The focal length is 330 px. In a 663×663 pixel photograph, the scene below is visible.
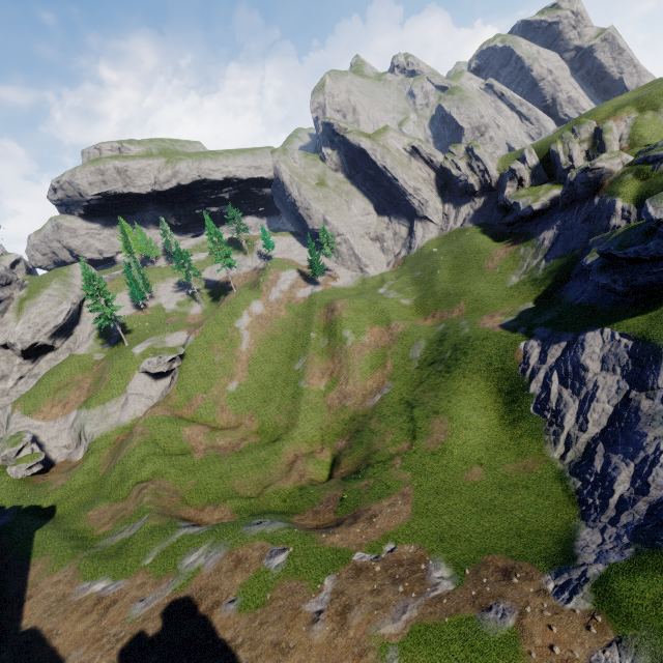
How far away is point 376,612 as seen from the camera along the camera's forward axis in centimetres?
1717

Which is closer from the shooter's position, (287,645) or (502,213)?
(287,645)

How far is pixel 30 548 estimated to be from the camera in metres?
30.2

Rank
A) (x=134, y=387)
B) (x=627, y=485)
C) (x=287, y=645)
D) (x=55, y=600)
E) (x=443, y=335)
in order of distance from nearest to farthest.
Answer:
(x=287, y=645) < (x=627, y=485) < (x=55, y=600) < (x=443, y=335) < (x=134, y=387)

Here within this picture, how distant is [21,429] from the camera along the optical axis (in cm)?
4981

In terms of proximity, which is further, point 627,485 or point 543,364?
point 543,364

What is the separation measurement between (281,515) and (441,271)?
48330 mm

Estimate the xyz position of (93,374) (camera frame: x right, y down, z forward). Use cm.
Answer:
(-4173, 755, 5819)

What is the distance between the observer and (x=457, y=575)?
18.8 meters

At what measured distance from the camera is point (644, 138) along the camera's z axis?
46.8m

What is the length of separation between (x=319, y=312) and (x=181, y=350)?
24.9m

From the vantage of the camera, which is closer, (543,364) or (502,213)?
(543,364)

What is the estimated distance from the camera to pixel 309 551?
2266 cm

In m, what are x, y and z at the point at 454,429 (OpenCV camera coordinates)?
(12.00, 9.57, 32.41)

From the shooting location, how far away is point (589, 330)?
2959 cm

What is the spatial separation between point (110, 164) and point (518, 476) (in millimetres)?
94989

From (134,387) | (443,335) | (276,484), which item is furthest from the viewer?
(134,387)

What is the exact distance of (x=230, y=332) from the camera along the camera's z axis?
61062 millimetres

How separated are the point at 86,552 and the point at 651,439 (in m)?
43.5

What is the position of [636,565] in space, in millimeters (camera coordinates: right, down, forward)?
(13984, 10708, 15195)

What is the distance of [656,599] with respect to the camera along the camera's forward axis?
1370 centimetres

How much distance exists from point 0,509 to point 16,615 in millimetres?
20888

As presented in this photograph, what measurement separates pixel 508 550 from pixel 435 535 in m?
4.55
